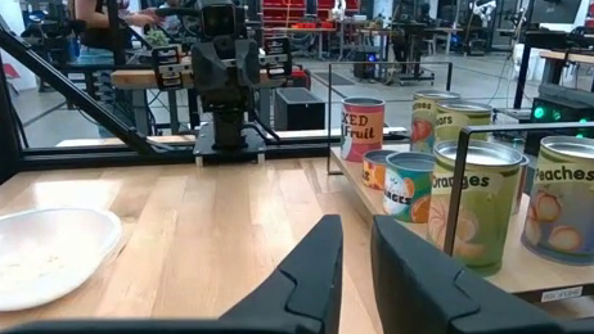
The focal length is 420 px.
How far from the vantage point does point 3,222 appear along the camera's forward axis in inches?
17.22

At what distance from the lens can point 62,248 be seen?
1.470ft

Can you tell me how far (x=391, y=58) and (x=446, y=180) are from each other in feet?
14.164

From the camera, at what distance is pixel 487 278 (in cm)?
33.6

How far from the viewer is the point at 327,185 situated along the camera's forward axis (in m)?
0.645

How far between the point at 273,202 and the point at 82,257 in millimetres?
243

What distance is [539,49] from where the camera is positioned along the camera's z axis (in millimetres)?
3349

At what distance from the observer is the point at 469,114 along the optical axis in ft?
1.585

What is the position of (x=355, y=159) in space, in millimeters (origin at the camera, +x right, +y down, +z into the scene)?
(86, -10, 608)

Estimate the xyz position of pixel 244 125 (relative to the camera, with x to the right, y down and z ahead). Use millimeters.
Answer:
(-98, -79, 803)

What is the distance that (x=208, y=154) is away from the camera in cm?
73.3

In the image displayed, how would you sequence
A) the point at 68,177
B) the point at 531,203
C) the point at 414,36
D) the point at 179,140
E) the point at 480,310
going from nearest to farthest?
the point at 480,310, the point at 531,203, the point at 68,177, the point at 179,140, the point at 414,36

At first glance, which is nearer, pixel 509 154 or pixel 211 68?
pixel 509 154

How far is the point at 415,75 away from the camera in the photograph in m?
4.274

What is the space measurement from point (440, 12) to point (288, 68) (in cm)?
432.8

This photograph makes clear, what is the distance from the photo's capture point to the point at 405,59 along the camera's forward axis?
436.5 cm

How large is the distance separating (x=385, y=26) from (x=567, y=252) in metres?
4.387

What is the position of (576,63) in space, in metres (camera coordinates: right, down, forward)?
(2.117, -0.784, 3.021)

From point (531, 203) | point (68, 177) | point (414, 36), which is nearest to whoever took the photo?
point (531, 203)

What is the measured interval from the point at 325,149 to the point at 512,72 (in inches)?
156.23

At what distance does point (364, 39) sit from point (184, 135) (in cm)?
389.7

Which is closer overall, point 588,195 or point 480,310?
point 480,310

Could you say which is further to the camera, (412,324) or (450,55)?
(450,55)
